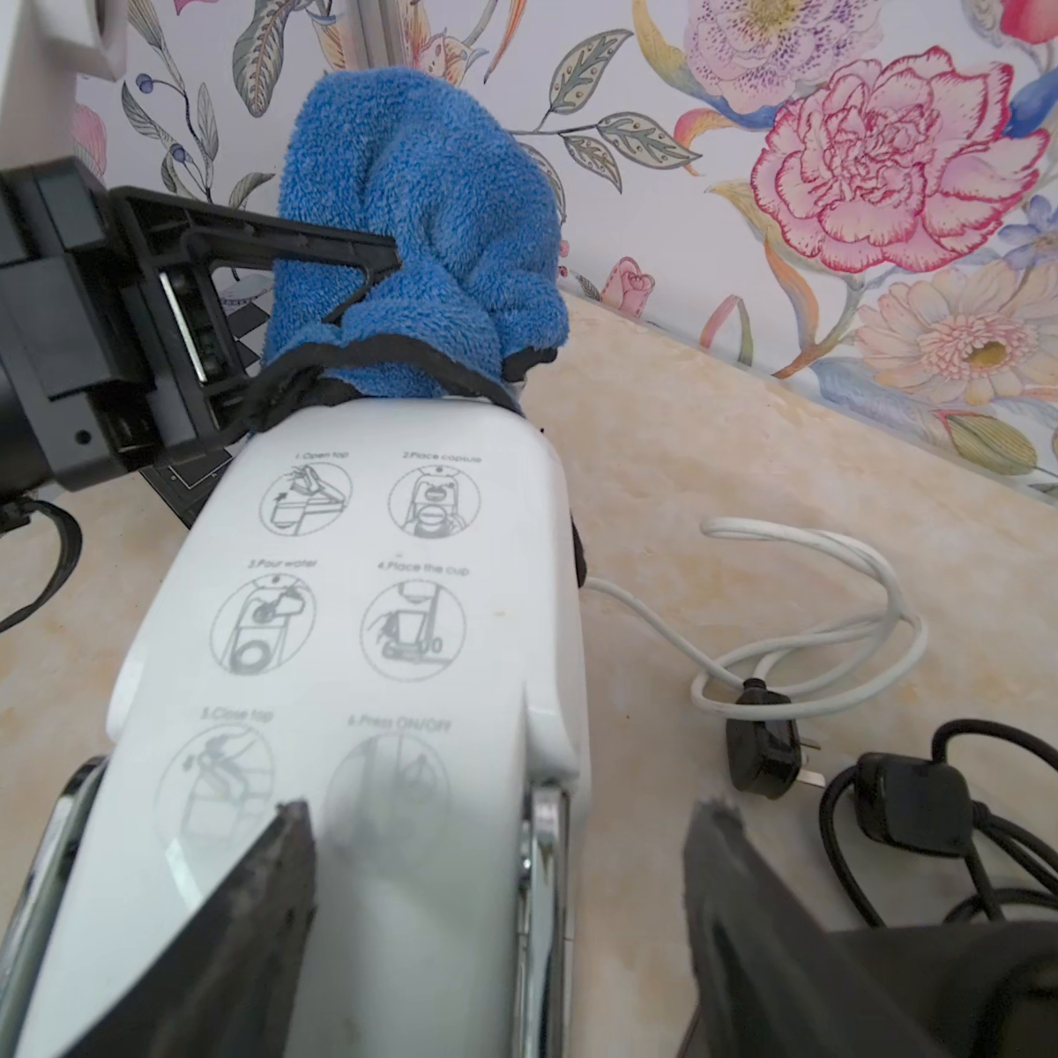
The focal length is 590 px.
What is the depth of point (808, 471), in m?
0.438
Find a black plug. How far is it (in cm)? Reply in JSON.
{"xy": [909, 796], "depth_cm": 28.0}
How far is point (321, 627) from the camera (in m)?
0.122
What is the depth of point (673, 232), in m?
0.494
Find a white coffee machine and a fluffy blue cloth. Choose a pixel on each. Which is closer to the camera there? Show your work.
White coffee machine: at (368, 642), depth ≈ 11.9 cm
Fluffy blue cloth: at (424, 237), depth ≈ 18.5 cm
Depths: 11.9 < 18.5
Answer: white coffee machine
